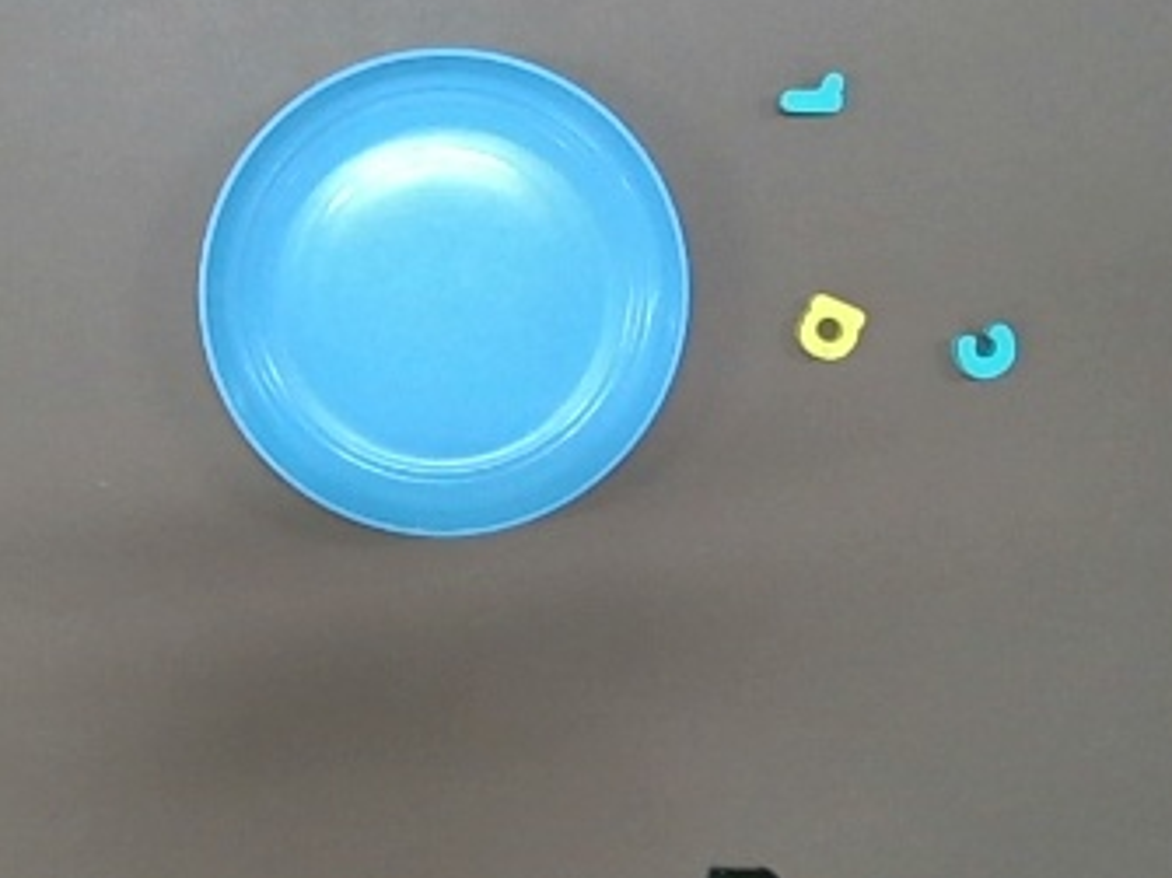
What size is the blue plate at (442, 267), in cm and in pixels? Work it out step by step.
Physical span: about 19.7 cm
Opposite edges: (201, 292), (687, 292)
Apparent span = 687 - 201 = 486 px
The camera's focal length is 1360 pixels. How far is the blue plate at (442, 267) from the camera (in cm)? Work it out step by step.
Distance from the camera = focal length * physical span / apparent span = 1360 * 19.7 / 486 = 55.1 cm
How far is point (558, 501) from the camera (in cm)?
56.0
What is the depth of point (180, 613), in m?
0.590
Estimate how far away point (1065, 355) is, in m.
0.581
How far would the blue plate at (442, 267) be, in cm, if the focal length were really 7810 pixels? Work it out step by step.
Distance from the camera = focal length * physical span / apparent span = 7810 * 19.7 / 486 = 316.6 cm
